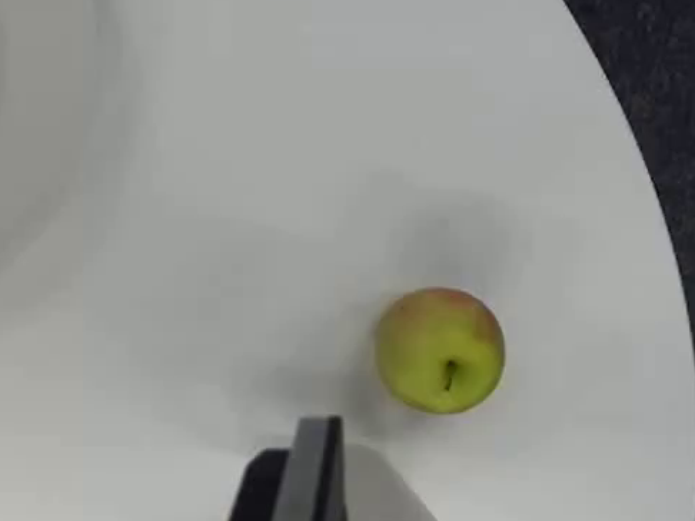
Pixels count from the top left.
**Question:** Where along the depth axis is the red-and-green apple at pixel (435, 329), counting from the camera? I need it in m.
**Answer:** ~0.50 meters.

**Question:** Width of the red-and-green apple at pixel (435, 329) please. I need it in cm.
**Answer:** ~7 centimeters.

